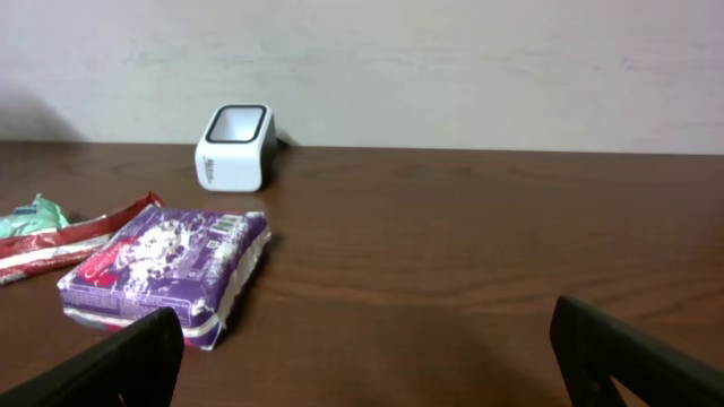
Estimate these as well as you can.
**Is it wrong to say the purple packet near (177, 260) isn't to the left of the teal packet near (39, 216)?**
no

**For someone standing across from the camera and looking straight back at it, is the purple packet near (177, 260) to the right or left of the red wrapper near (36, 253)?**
left

